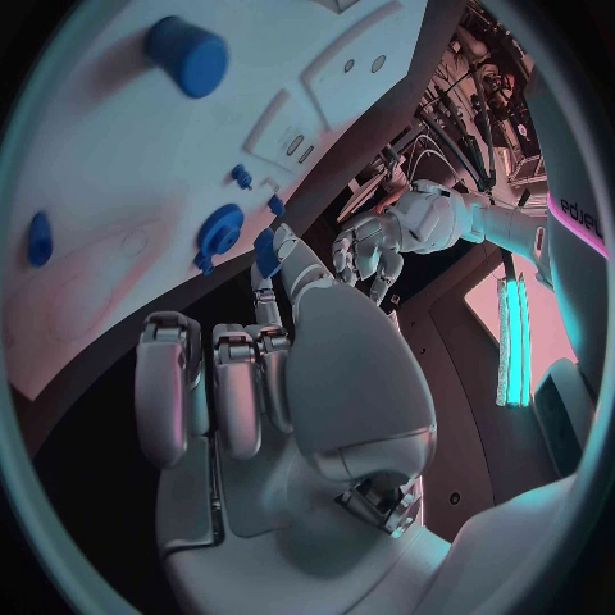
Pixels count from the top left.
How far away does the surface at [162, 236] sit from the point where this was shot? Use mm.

112mm

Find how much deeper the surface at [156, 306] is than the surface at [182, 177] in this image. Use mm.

96mm

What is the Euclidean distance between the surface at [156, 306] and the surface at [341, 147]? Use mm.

365mm

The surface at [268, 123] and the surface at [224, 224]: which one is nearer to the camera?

the surface at [268, 123]

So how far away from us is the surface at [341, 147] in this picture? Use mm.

261mm

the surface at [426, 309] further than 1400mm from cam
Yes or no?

yes

